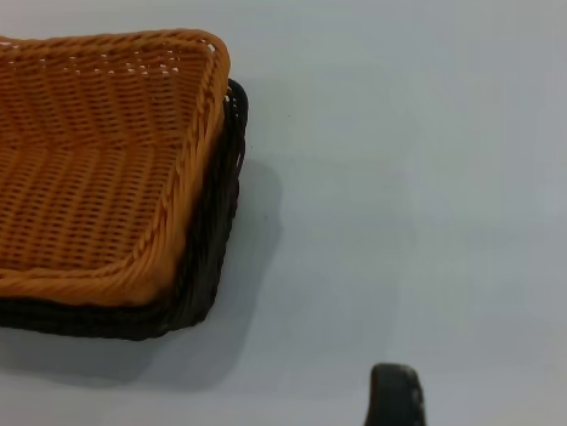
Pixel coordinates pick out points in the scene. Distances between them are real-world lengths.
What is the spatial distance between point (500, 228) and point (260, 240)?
179 millimetres

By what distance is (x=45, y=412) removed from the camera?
523 mm

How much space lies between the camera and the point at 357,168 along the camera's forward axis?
586 millimetres

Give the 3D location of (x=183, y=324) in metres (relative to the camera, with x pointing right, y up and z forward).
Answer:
(-0.063, -0.071, 0.473)

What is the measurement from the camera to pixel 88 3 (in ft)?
2.48

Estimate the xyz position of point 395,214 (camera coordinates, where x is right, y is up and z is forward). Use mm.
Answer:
(85, -1, 557)

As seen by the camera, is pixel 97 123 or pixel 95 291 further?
pixel 97 123

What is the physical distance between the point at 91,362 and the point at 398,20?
15.51 inches

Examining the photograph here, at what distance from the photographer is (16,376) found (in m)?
0.54

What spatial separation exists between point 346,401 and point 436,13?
1.192 ft

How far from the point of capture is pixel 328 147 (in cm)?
60.3

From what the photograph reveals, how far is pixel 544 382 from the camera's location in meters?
0.47

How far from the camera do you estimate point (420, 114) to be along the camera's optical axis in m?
0.60

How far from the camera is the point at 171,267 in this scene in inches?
17.35

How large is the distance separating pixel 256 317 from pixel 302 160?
5.54 inches

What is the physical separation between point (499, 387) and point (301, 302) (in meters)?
0.15

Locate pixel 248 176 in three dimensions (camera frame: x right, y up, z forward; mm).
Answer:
(-29, 30, 601)

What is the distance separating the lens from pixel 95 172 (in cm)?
58.6

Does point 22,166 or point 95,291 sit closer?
point 95,291

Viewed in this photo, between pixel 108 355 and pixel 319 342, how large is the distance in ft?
0.50
